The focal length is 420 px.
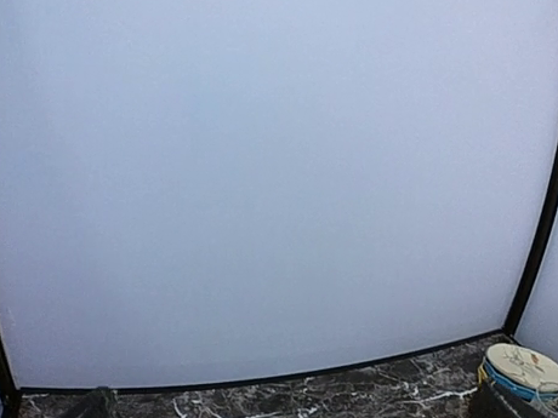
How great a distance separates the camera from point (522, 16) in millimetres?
691

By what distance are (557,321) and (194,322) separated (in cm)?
86.7

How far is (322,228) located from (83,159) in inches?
15.69

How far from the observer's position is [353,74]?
0.626m

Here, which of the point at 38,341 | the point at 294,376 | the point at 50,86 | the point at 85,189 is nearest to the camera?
the point at 50,86

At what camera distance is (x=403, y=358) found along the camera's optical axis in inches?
33.49

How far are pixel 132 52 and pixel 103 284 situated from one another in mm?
355

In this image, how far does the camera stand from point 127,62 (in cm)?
51.7

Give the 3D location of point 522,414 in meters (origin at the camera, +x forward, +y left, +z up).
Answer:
(0.071, -0.051, -0.044)

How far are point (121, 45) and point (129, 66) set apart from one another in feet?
0.101

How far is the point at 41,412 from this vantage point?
0.569m

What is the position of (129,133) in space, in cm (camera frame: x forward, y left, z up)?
(55.2, 21.0, 10.4)

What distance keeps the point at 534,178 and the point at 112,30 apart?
916mm

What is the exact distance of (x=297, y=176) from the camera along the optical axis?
2.157 feet

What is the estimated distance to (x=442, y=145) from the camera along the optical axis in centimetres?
72.9

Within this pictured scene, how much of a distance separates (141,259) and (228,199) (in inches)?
6.57

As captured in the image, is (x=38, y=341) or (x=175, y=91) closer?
(x=175, y=91)

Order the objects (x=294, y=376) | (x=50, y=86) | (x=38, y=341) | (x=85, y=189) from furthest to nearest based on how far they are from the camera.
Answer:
(x=294, y=376) > (x=38, y=341) > (x=85, y=189) > (x=50, y=86)

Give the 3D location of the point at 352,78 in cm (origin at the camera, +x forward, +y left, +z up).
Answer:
(62.7, -11.5, 20.6)

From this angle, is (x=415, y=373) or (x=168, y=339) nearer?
(x=168, y=339)

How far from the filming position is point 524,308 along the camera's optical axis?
97.3 cm

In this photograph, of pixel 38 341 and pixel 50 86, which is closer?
pixel 50 86

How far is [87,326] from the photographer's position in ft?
2.065
